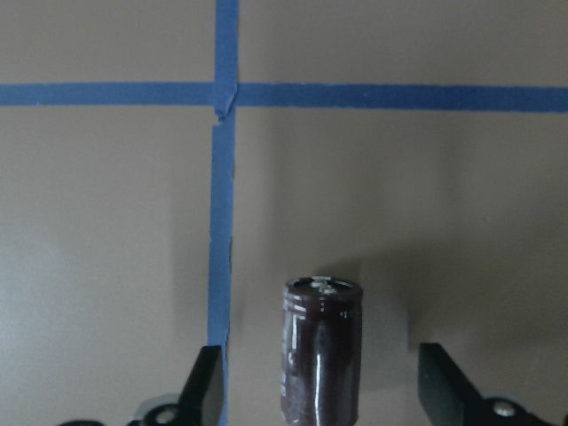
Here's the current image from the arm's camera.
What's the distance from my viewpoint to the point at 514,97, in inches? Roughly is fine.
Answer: Close to 6 in.
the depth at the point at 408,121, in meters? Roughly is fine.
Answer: 0.16 m, roughly.
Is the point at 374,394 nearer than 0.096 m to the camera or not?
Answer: Nope.
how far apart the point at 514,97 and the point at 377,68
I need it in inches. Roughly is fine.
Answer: Close to 2 in.
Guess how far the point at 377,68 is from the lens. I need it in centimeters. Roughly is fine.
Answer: About 16 cm from the camera.
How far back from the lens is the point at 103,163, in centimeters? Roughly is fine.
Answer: That's 18 cm.
